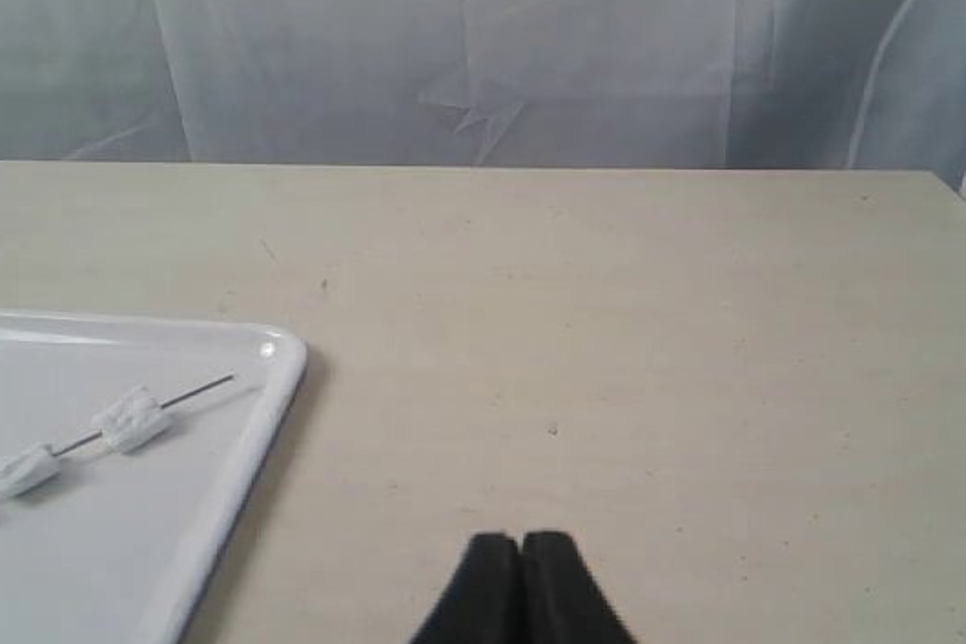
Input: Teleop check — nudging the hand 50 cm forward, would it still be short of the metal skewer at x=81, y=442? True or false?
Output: False.
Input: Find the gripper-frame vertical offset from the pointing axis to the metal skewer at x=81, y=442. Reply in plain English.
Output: Go 10.1 cm down.
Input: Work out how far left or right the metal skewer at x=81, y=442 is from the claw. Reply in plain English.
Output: My estimate is 19.1 cm left.
